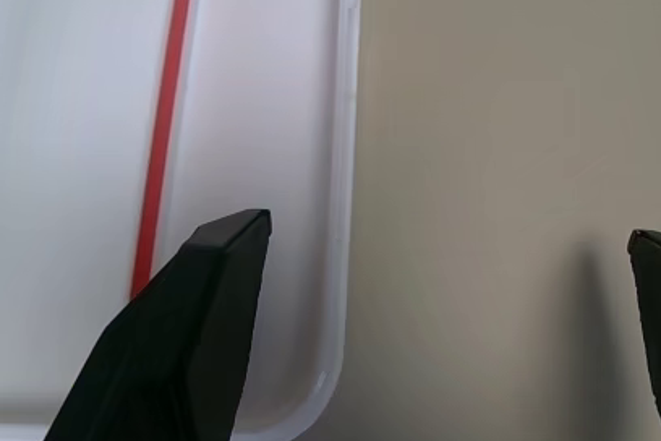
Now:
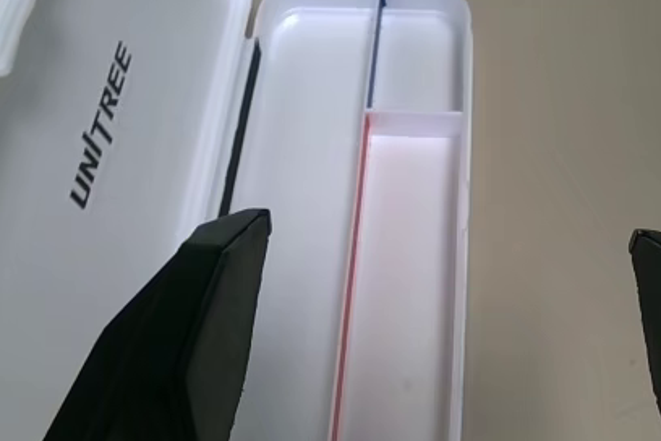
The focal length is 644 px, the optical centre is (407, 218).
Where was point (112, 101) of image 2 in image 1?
out of view
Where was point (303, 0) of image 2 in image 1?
out of view
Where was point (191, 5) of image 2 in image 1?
out of view
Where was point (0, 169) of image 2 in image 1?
out of view
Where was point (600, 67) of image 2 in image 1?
out of view
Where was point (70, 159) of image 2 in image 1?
out of view
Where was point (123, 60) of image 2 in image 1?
out of view
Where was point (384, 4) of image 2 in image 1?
out of view
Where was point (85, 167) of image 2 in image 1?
out of view
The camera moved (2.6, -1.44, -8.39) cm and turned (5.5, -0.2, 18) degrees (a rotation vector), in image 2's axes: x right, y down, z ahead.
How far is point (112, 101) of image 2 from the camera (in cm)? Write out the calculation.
In image 1: out of view, so can't triangulate
Estimated depth ~ 18.7 cm
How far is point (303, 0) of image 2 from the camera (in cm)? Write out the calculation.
In image 1: out of view, so can't triangulate
Estimated depth ~ 26.3 cm
